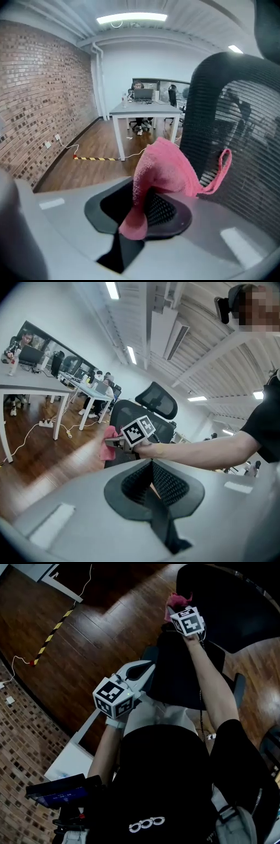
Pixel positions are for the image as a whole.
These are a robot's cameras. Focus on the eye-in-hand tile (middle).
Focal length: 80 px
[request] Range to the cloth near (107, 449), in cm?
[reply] About 33.3 centimeters from the camera.
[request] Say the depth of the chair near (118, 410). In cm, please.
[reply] About 38.3 centimeters.
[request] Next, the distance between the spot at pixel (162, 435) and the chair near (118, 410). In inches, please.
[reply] Approximately 13.9 inches.
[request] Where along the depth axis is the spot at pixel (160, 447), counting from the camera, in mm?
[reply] Roughly 239 millimeters.
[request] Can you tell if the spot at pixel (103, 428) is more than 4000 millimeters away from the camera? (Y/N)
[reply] N
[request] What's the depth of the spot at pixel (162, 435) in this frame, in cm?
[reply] The spot at pixel (162, 435) sits about 57.0 centimeters away.
